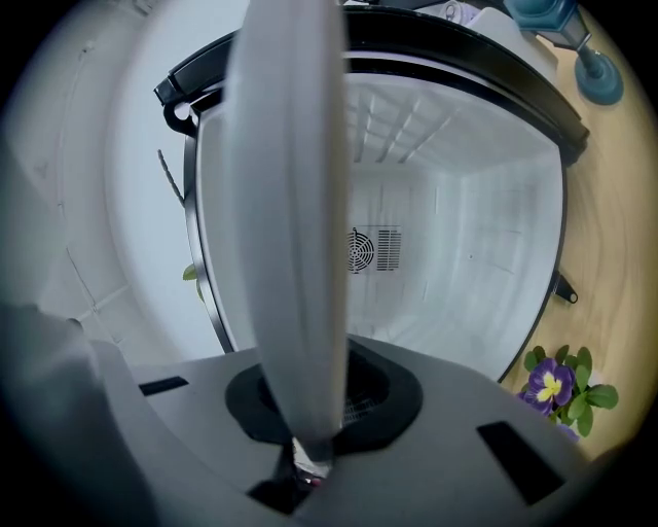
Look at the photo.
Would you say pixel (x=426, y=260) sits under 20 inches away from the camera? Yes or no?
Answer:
Yes
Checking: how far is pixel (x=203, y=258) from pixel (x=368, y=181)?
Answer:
~11.6 inches
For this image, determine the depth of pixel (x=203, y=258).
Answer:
~5.1 inches
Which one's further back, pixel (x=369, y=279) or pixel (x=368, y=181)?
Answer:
Pixel (x=369, y=279)
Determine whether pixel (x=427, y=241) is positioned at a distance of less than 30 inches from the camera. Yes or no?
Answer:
Yes
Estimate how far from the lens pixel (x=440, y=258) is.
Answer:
~12.2 inches
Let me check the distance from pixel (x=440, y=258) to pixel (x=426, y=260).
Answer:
~1.4 inches
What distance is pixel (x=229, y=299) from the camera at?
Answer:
~5.9 inches
